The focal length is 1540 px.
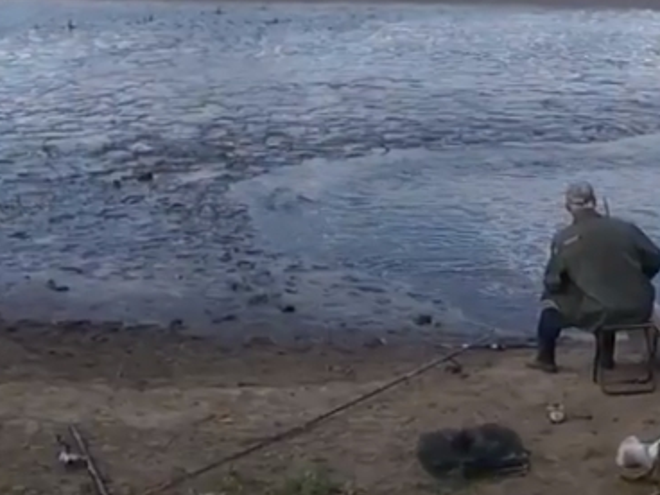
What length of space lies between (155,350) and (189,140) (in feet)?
32.0

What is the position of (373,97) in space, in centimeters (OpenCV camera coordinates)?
(72, -244, 2505)

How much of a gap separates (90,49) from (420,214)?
1812 cm

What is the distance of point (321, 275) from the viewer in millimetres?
13711

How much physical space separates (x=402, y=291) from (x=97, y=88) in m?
14.1

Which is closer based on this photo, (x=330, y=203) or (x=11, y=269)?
(x=11, y=269)

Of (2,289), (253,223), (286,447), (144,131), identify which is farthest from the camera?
(144,131)

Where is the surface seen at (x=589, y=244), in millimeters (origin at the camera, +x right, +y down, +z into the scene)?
(1663, -17, 9827)

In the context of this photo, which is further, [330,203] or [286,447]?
[330,203]

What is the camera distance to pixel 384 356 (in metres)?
11.2

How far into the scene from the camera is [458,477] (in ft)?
26.2

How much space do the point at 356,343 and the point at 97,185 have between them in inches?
270

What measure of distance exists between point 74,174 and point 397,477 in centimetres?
1104

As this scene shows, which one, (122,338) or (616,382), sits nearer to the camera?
(616,382)

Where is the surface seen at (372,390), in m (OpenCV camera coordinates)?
(0.27, 0.91, 9.89)

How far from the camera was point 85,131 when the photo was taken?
71.2ft

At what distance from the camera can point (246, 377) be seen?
10744mm

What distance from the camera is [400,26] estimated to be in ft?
127

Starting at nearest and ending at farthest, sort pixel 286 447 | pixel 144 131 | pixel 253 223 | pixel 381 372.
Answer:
pixel 286 447 → pixel 381 372 → pixel 253 223 → pixel 144 131

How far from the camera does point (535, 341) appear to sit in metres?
11.5

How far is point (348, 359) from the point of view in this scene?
36.7 feet

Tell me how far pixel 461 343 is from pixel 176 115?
1227 cm

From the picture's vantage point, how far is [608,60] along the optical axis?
102 feet
